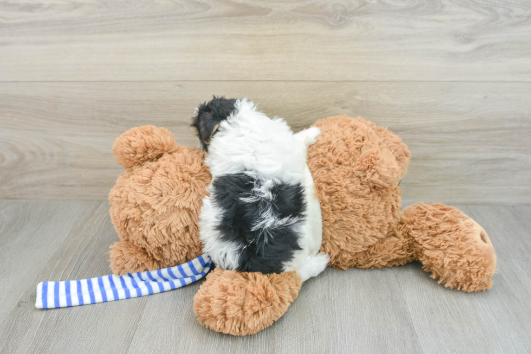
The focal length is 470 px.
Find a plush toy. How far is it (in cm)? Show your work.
Position in the image: (344, 207)
Edge pixels: (111, 213), (483, 229)
Apparent span = sqrt((483 - 111)^2 + (229 - 213)^2) = 372 px
Actual span ≈ 44.8 cm
Depth = focal length * actual span / apparent span = 470 * 44.8 / 372 = 56.6 cm
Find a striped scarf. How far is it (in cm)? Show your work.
Position in the image: (120, 285)
Edge pixels: (35, 302), (209, 269)
Apparent span = sqrt((209 - 35)^2 + (302 - 269)^2) = 177 px
Actual span ≈ 21.9 cm
Depth = focal length * actual span / apparent span = 470 * 21.9 / 177 = 58.2 cm
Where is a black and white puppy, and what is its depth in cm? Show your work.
Position in the image: (258, 191)
Edge pixels: (229, 100), (283, 271)
Apparent span = sqrt((283 - 229)^2 + (271 - 100)^2) = 179 px
Actual span ≈ 20.1 cm
Depth = focal length * actual span / apparent span = 470 * 20.1 / 179 = 52.8 cm
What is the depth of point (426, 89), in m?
0.69
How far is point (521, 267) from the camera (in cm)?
63.1
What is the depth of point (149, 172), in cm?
56.4
